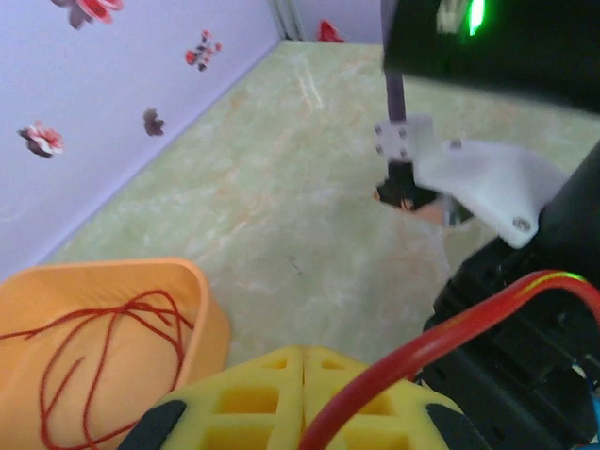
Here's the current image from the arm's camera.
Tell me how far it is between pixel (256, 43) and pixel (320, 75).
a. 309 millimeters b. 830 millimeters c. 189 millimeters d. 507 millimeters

c

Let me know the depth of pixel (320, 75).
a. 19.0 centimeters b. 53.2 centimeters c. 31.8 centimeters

b

